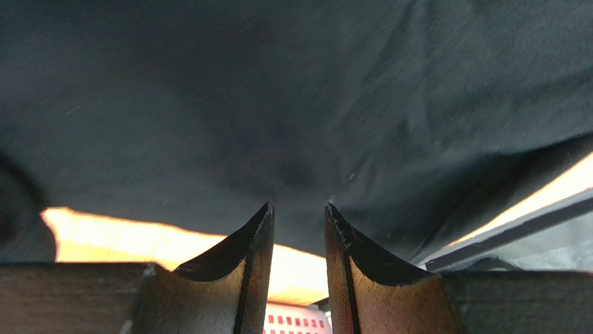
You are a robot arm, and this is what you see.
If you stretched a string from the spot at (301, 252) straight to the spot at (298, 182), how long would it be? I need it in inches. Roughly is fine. 3
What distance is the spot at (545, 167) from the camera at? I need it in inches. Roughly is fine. 6
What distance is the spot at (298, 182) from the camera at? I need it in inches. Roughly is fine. 6
